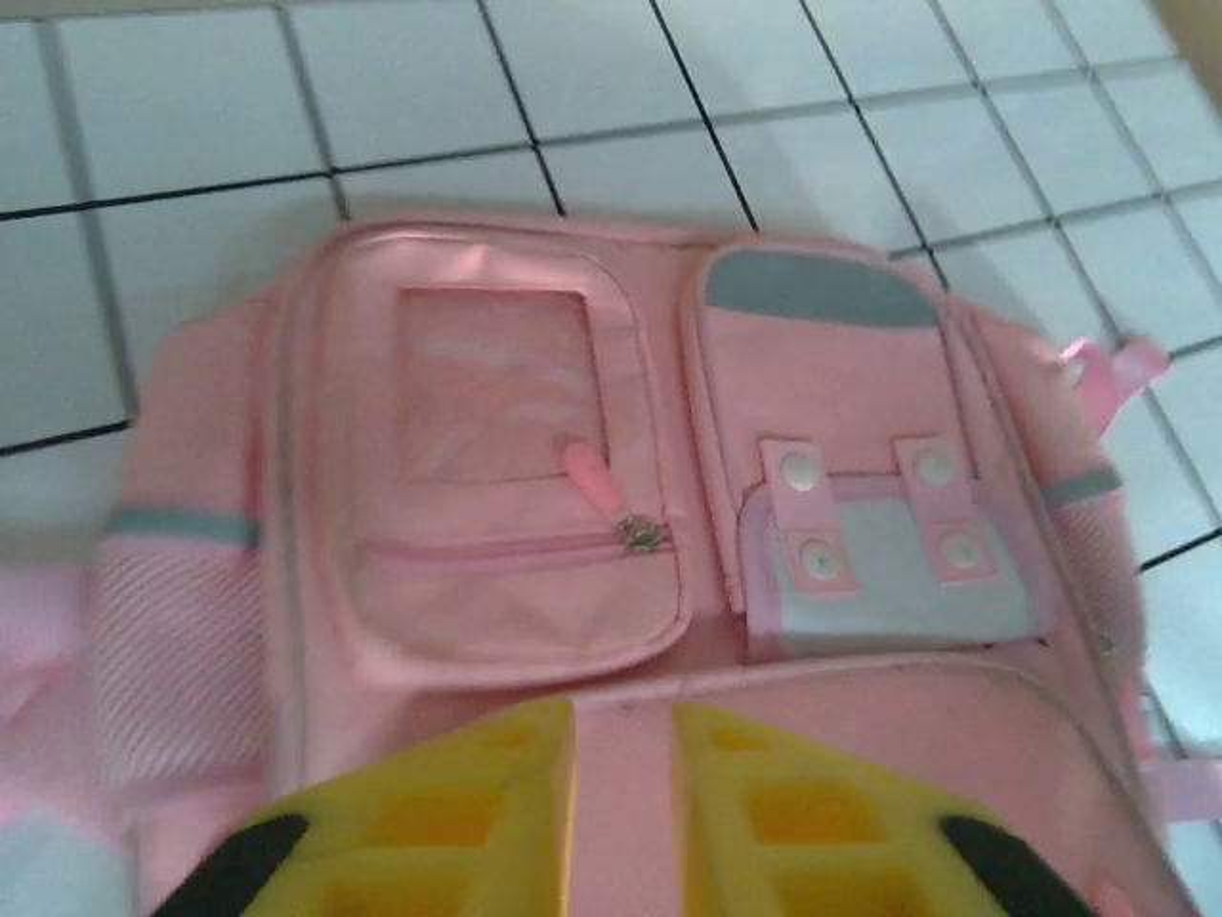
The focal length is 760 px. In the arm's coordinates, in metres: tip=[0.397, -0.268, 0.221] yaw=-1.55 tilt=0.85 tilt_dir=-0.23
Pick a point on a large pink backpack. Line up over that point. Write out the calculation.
Large pink backpack: pixel (489, 463)
Where the gripper would land: (462, 739)
Error right in the picture ≈ -0.003 m
Error up in the picture ≈ 0.087 m
Picture right, in the arm's axes = (cos(yaw), sin(yaw)) = (cos(-1.55), sin(-1.55)) = (0.021, -1.000)
Picture up, in the arm's axes = (-sin(yaw), cos(yaw)) = (1.000, 0.021)
Move = error right × picture right + error up × picture up = -0.003 × (0.021, -1.000) + 0.087 × (1.000, 0.021) = (0.087, 0.005) m
Goal = tip + move = (0.397, -0.268) + (0.087, 0.005) = (0.484, -0.263) m
Distance to move = √(0.087² + 0.005²) = 0.087 m
Lined up to begin with (within 0.02 m)? 0.087 ≥ 0.02, so no
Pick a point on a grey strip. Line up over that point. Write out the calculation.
Grey strip: pixel (787, 285)
Where the gripper would land: (462, 739)
Error right in the picture ≈ 0.115 m
Error up in the picture ≈ 0.177 m
Picture right, in the arm's axes = (cos(yaw), sin(yaw)) = (cos(-1.55), sin(-1.55)) = (0.021, -1.000)
Picture up, in the arm's axes = (-sin(yaw), cos(yaw)) = (1.000, 0.021)
Move = error right × picture right + error up × picture up = 0.115 × (0.021, -1.000) + 0.177 × (1.000, 0.021) = (0.179, -0.111) m
Goal = tip + move = (0.397, -0.268) + (0.179, -0.111) = (0.576, -0.379) m
Distance to move = √(0.179² + (-0.111)²) = 0.211 m
Lined up to begin with (within 0.02 m)? 0.211 ≥ 0.02, so no
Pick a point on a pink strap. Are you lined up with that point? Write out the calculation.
Pink strap: pixel (1114, 377)
Where the gripper would land: (462, 739)
Error right in the picture ≈ 0.347 m
Error up in the picture ≈ 0.192 m
Picture right, in the arm's axes = (cos(yaw), sin(yaw)) = (cos(-1.55), sin(-1.55)) = (0.021, -1.000)
Picture up, in the arm's axes = (-sin(yaw), cos(yaw)) = (1.000, 0.021)
Move = error right × picture right + error up × picture up = 0.347 × (0.021, -1.000) + 0.192 × (1.000, 0.021) = (0.199, -0.343) m
Goal = tip + move = (0.397, -0.268) + (0.199, -0.343) = (0.596, -0.611) m
Distance to move = √(0.199² + (-0.343)²) = 0.397 m
Lined up (within 0.02 m)? 0.397 ≥ 0.02, so no
